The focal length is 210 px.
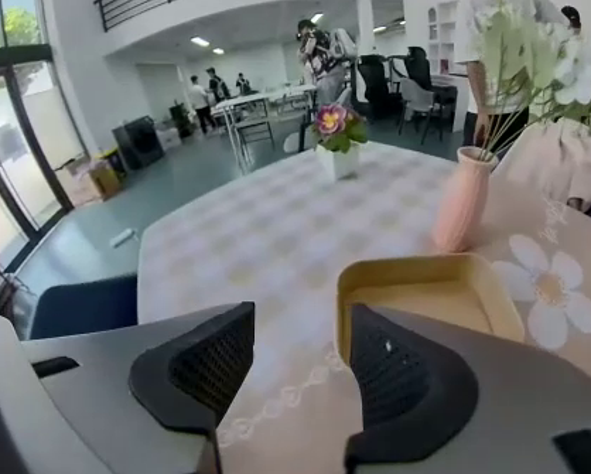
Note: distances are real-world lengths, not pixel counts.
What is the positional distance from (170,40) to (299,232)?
5668 millimetres

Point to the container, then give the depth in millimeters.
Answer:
(430, 292), 209 millimeters

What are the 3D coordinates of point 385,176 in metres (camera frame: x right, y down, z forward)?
(0.182, -0.119, 0.401)

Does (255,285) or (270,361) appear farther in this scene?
(255,285)

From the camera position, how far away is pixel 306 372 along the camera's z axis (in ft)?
0.605

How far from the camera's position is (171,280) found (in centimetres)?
27.9

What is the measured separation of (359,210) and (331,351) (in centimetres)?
21.9

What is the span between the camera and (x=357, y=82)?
2934 mm

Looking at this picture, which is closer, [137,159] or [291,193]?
[291,193]

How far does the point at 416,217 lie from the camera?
305 mm

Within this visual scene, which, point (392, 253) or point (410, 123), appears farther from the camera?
point (410, 123)

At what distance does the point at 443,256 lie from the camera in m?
0.199

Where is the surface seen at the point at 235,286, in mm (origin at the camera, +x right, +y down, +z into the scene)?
(-74, 63, 263)

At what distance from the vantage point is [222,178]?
243.6cm

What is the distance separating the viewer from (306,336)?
210 millimetres

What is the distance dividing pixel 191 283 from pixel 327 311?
0.179 metres

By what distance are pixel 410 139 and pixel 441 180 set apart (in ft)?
8.224

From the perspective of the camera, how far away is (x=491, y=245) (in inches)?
9.55
